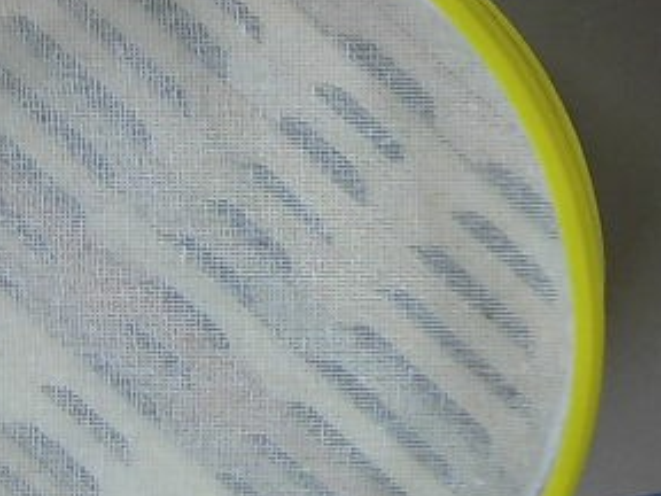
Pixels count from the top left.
Tell me how far into the scene pixel 379,67 sits, measured from the camera.
Approx. 26.9 cm
What's the z-distance of pixel 386,200 from the camera?
Approx. 27.6 cm
What's the range from the camera to pixel 313,476?
Approx. 29.4 cm
